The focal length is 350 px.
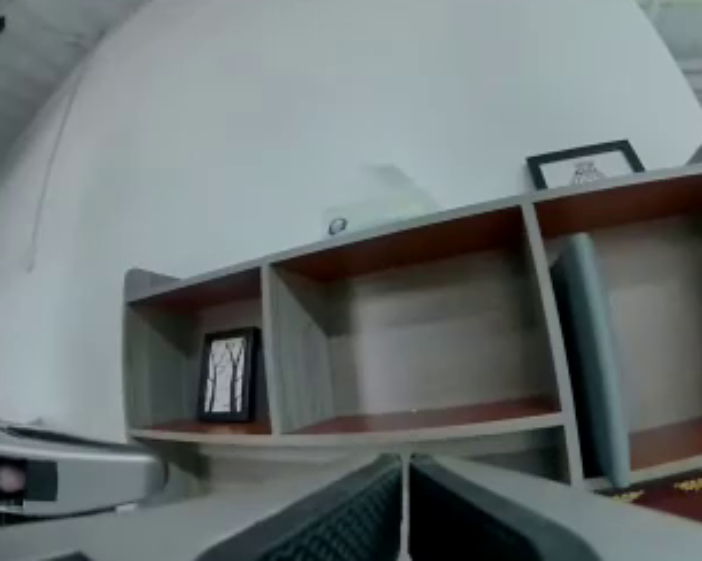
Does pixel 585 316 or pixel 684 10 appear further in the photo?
pixel 684 10

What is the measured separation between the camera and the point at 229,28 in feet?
2.920

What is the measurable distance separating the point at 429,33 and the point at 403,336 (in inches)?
22.30

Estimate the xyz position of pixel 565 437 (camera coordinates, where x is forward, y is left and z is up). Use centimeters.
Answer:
(26.1, -19.0, -14.5)

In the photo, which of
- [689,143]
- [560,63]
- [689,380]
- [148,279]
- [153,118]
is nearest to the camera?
[689,380]

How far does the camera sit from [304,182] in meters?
0.609

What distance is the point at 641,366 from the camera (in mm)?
330

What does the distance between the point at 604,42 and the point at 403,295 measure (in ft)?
1.809

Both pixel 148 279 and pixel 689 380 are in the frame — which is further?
pixel 148 279

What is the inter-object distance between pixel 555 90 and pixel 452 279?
348 millimetres

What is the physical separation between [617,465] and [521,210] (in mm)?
252

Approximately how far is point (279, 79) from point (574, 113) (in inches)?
23.64

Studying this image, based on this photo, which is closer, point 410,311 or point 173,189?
point 410,311

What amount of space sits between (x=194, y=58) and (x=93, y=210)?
0.541 m

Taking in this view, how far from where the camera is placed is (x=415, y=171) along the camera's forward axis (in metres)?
0.520

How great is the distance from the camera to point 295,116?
66.3cm

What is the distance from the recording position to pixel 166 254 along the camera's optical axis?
2.434ft

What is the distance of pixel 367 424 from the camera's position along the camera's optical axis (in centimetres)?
38.7

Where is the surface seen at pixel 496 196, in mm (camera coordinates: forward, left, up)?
(456, -202, 121)

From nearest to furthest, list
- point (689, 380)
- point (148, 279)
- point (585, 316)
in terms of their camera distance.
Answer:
point (585, 316), point (689, 380), point (148, 279)

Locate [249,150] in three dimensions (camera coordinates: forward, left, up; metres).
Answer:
(0.696, 0.211, 0.264)

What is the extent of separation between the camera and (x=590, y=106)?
419 mm

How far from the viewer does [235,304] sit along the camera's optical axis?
62.1 cm
